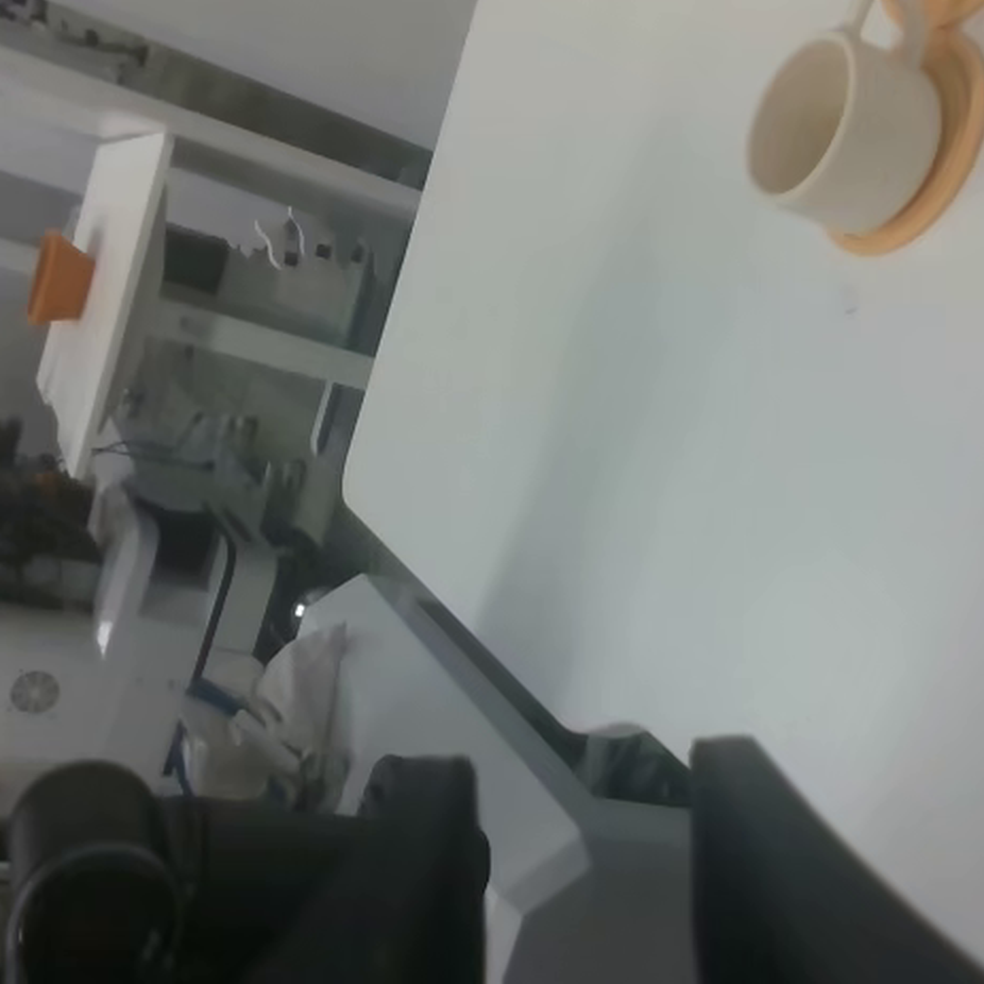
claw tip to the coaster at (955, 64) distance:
317 mm
